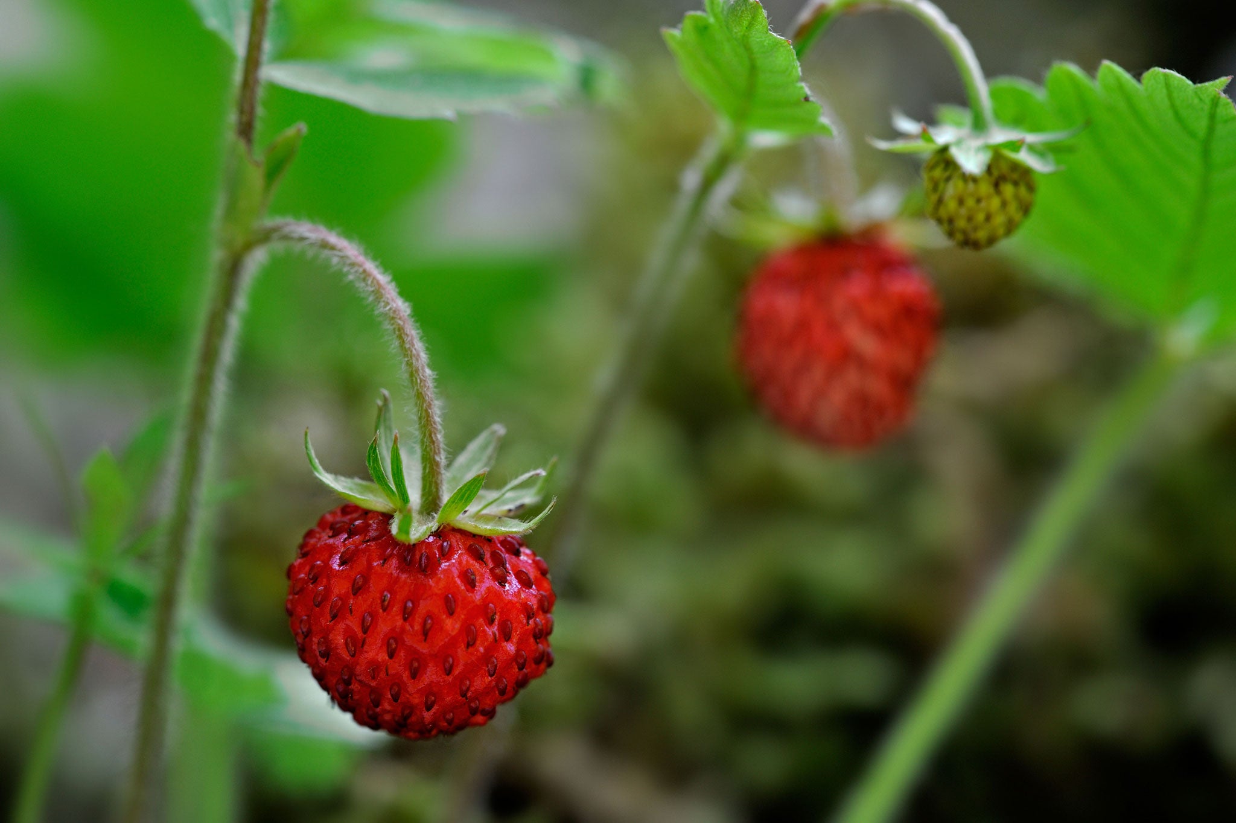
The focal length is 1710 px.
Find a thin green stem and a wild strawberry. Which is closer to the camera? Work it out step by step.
Thin green stem: pixel (646, 331), depth ≈ 11.3 cm
Wild strawberry: pixel (423, 594), depth ≈ 8.9 cm
Depths: 8.9 < 11.3
Closer: wild strawberry
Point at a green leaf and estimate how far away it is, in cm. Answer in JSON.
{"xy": [105, 505], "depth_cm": 10.7}
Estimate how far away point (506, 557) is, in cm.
9.3
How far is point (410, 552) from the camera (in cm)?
9.1
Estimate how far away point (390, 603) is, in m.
0.089
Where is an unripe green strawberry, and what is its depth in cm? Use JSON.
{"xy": [977, 198], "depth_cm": 9.2}
